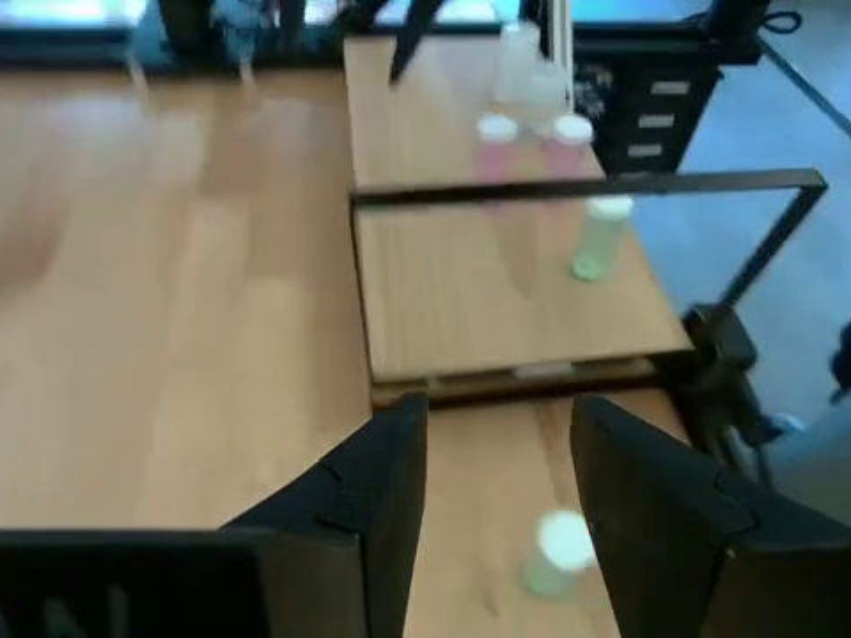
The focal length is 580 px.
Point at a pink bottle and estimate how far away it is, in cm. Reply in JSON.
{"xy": [571, 130], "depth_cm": 38.9}
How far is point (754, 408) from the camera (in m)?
0.333
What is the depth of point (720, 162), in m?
2.060
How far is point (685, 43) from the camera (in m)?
0.686
